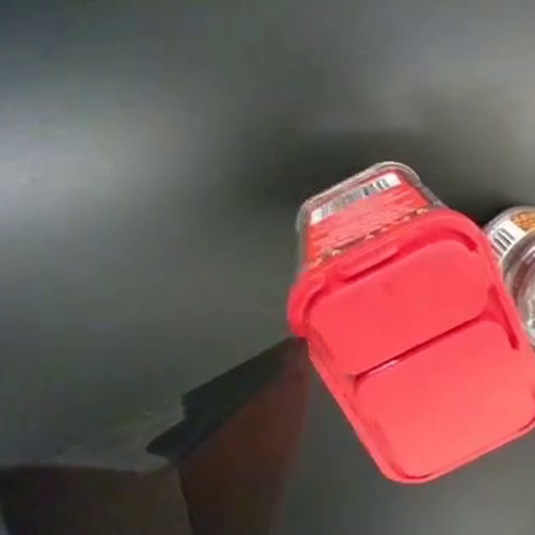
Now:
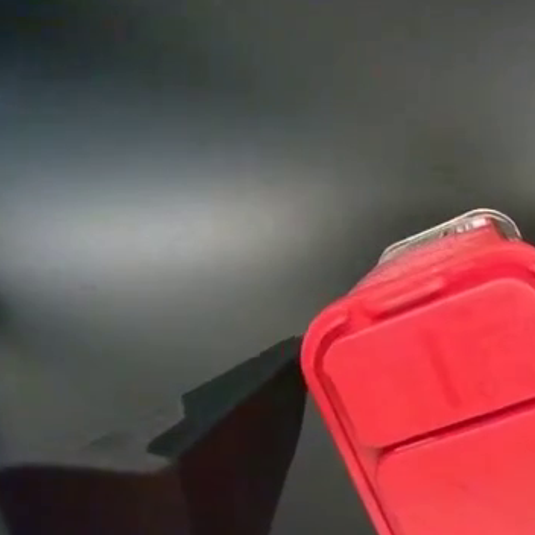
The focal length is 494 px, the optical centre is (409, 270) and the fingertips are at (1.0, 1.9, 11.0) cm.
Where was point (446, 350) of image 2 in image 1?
[404, 297]
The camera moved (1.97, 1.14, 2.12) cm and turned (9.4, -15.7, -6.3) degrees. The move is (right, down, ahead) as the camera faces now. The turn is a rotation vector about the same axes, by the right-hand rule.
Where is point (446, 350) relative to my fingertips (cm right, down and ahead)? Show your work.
In image 1: (404, 297)
Lens distortion: small
Without the rotation = (404, 297) rotated by (-9.4, 15.7, 6.3) degrees = (536, 390)
Shift in x = 536 - 446 = 90 px
Pixels from centre = 536 - 409 = 127 px
Depth = (focal length * move right - pixels from centre * move ahead) / shift = (494 * 1.97 - 127 * 2.12) / 90 = (973.18 - 269.24) / 90 = 703.94 / 90 = 7.8 cm
Right of the camera = (x - centre x) * depth / focal length = (446 - 409) * 7.8 / 494 = 0.6 cm
Down from the camera = (y - centre y) * depth / focal length = (350 - 270) * 7.8 / 494 = 1.3 cm
From the fingertips = (right, down, depth) - fingertips = (0.6, 1.3, 7.8) - (1.0, 1.9, 11.0) = (-0.4, -0.6, -3.2) cm
Between the fingers? maybe
